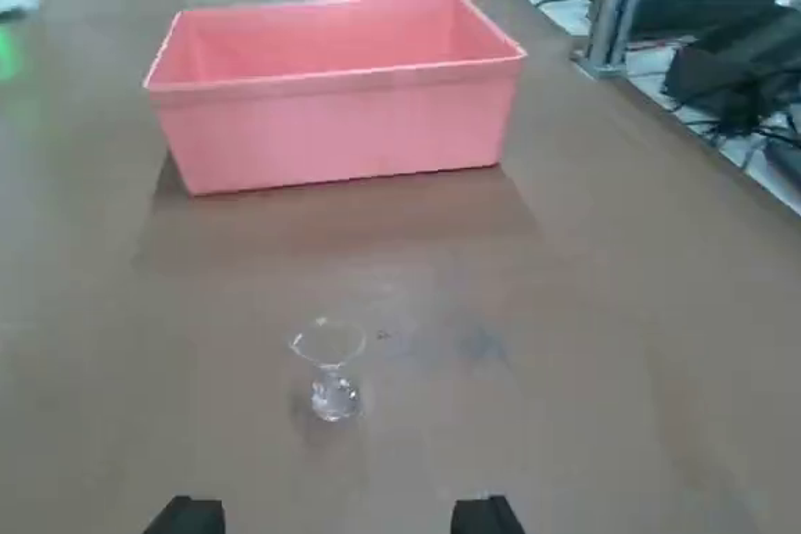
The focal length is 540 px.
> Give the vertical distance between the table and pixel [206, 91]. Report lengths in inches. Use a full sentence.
Pixel [206, 91] is 3.8 in above the table.
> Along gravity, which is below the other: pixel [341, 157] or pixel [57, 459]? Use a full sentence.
Of pixel [341, 157] and pixel [57, 459], pixel [57, 459] is lower.
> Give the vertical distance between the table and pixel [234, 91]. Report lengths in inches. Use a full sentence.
Relative to the table, the height of pixel [234, 91] is 3.7 in.
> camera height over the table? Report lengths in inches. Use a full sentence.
The lens's height over the table is 9.9 in.
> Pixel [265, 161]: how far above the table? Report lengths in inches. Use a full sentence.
Relative to the table, the height of pixel [265, 161] is 1.2 in.
